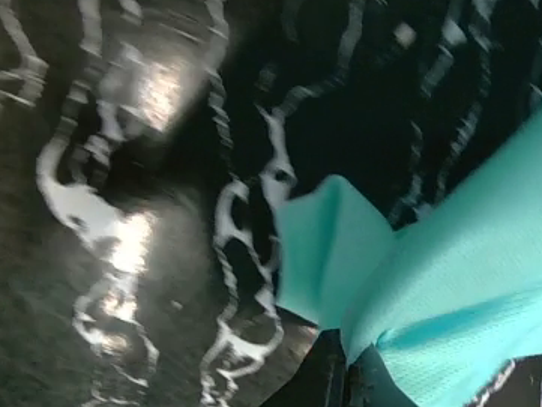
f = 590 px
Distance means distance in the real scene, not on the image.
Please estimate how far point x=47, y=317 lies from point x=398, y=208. 13.1 cm
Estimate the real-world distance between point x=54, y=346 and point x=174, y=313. 3.9 cm
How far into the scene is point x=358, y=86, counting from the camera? 20.8 cm
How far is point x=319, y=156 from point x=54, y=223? 8.8 cm
